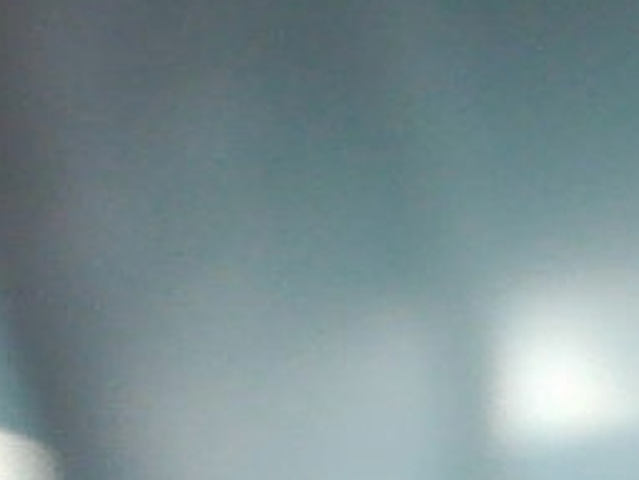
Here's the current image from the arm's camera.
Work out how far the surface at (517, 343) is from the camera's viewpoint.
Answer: about 14 centimeters
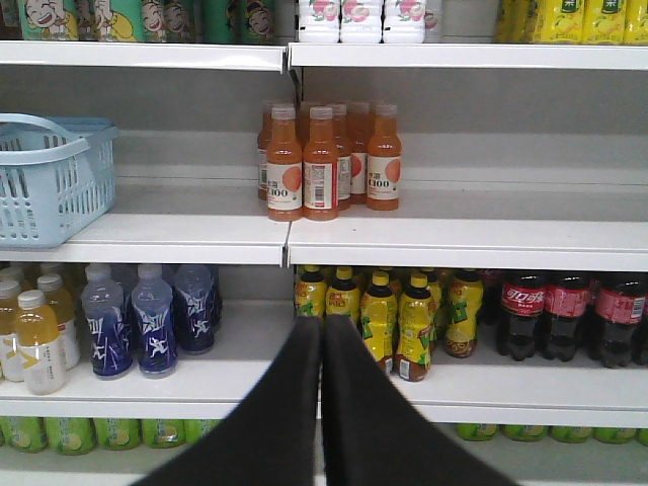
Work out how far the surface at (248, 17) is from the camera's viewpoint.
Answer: about 93 centimeters
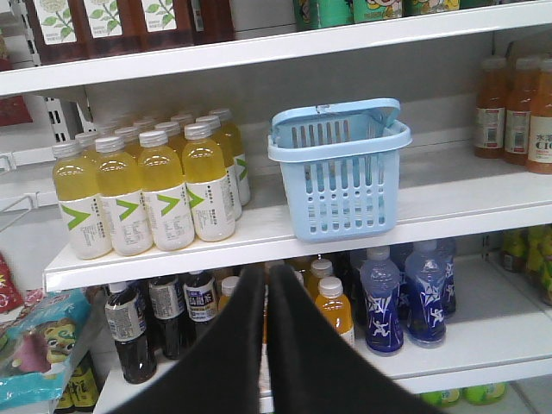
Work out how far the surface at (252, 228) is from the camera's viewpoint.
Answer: about 71 centimeters
